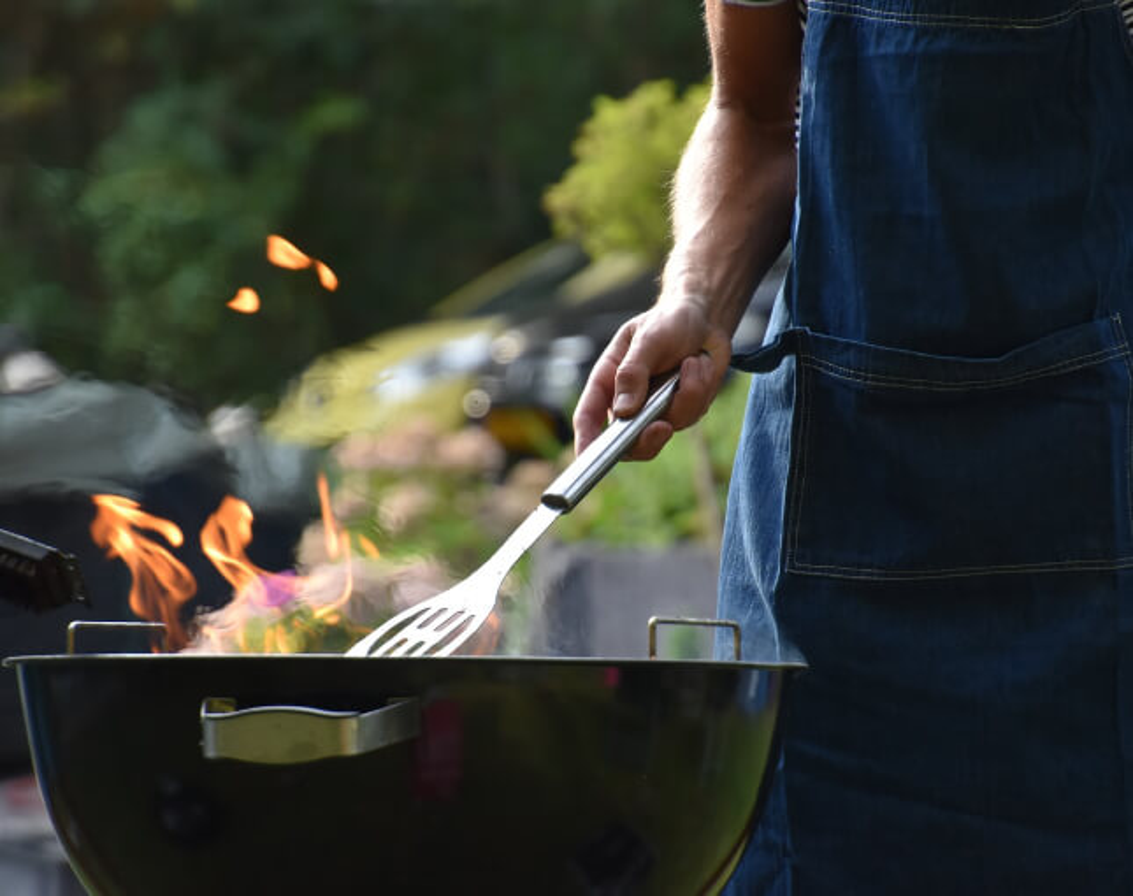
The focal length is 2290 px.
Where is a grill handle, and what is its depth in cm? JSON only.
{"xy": [303, 731], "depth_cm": 151.7}
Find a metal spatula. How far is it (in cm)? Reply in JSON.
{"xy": [487, 580], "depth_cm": 171.8}
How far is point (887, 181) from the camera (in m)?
1.886
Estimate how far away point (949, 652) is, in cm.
184.9
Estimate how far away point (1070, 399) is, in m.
1.846
